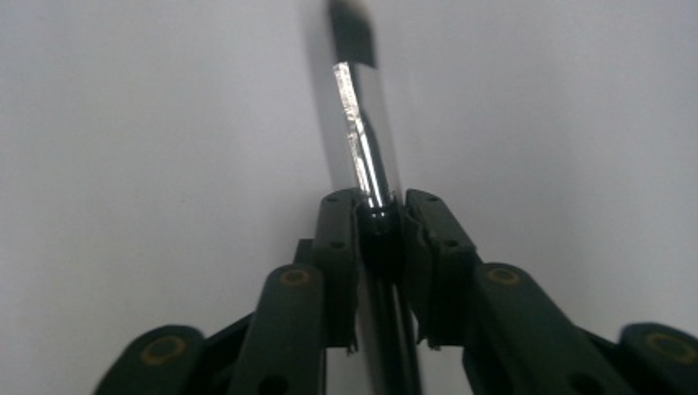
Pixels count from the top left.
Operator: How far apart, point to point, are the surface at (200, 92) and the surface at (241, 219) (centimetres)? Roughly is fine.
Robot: ~4cm
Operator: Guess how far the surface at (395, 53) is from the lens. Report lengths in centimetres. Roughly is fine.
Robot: 11cm, roughly.
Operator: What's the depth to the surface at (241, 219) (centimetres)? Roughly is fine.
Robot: Estimated at 11cm.
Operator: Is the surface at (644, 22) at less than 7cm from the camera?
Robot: nope
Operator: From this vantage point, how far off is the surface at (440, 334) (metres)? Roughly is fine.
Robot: Maybe 0.08m.
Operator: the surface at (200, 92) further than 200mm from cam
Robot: nope
